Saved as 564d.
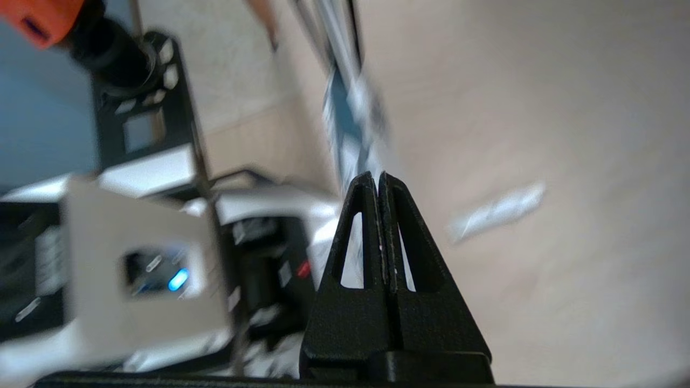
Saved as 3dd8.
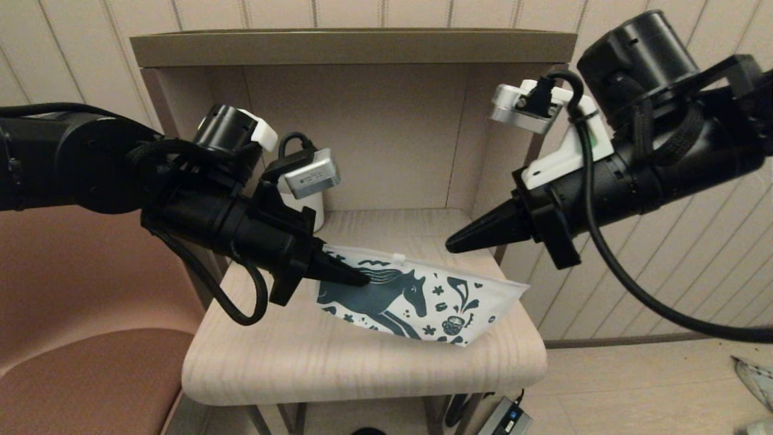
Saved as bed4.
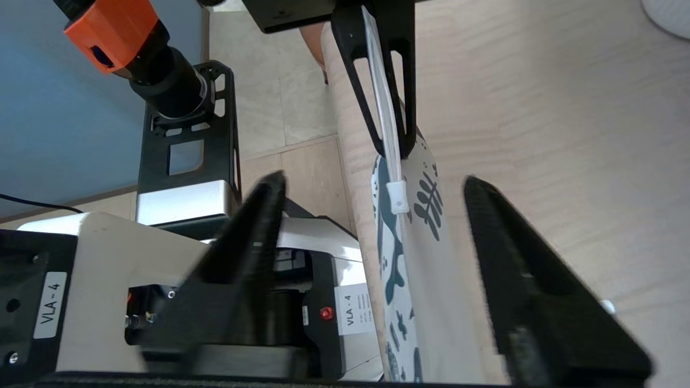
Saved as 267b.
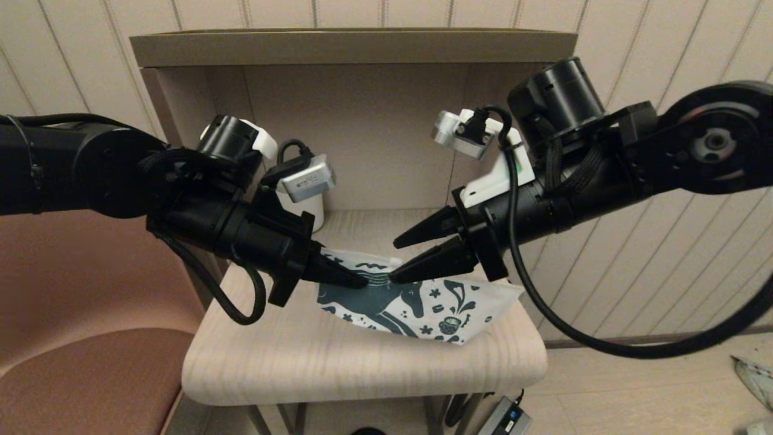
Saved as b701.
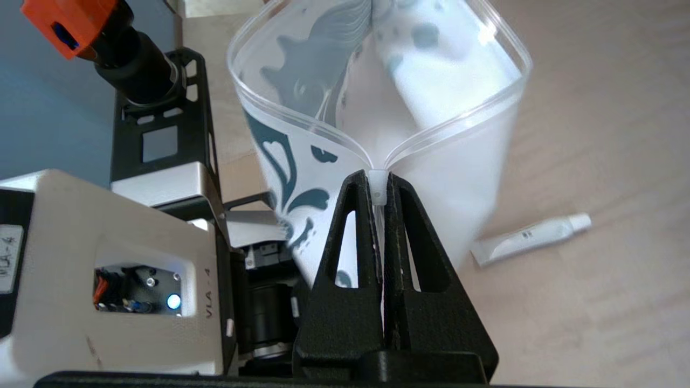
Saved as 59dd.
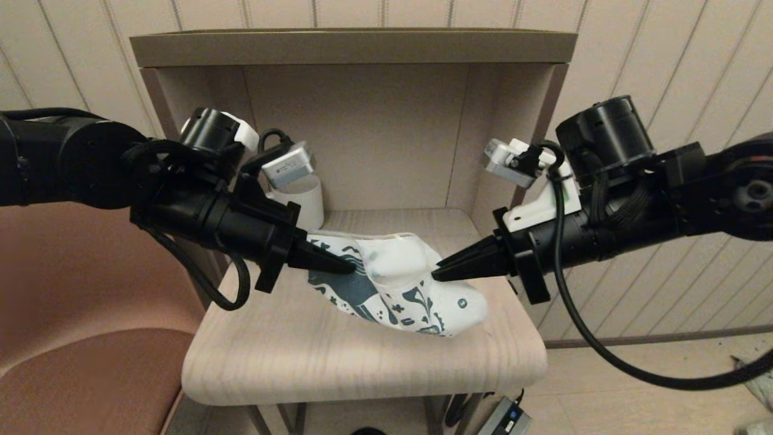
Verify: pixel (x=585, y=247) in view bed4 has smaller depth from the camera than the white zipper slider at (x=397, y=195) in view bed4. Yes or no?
no

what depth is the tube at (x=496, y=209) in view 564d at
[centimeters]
27.0

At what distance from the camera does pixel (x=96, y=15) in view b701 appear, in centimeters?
39.8

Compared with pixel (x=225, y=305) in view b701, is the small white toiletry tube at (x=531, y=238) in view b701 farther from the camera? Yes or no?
no

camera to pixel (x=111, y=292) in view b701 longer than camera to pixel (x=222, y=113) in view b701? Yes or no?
no

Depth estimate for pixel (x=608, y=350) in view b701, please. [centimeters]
18.8

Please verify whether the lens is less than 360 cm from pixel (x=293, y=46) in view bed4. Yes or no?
yes

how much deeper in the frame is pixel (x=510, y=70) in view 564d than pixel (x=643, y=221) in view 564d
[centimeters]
5.3

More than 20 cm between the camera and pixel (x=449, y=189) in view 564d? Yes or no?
yes

